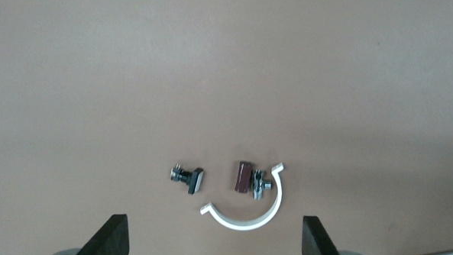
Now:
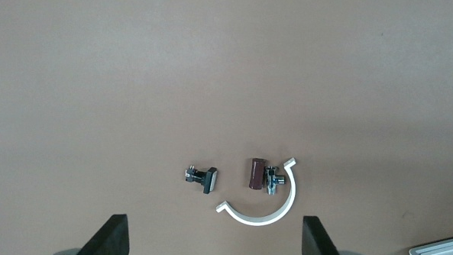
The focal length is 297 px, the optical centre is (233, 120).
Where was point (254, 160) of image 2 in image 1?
[241, 163]
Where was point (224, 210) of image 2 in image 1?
[208, 212]
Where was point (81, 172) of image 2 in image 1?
[65, 164]
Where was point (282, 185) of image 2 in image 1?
[268, 190]
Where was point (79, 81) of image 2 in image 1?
[68, 72]
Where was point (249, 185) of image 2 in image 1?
[235, 188]
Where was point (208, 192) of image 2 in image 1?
[192, 192]
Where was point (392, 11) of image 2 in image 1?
[389, 20]
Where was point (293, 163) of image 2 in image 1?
[281, 168]
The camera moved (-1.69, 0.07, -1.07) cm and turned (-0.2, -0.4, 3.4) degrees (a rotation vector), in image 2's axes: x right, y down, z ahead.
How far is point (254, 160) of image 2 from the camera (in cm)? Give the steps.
Match in image 1: (241, 163)
Lens distortion: small
Without the rotation = (241, 163) rotated by (0.2, 0.4, -3.4) degrees = (246, 161)
Parallax in x = 246 - 254 = -8 px, too small to triangulate
Depth ≈ 62.1 cm
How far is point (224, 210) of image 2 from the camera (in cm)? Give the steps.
Match in image 1: (208, 212)
Lens distortion: small
Without the rotation = (208, 212) rotated by (0.2, 0.4, -3.4) degrees = (216, 212)
Parallax in x = 216 - 224 = -8 px, too small to triangulate
Depth ≈ 65.3 cm
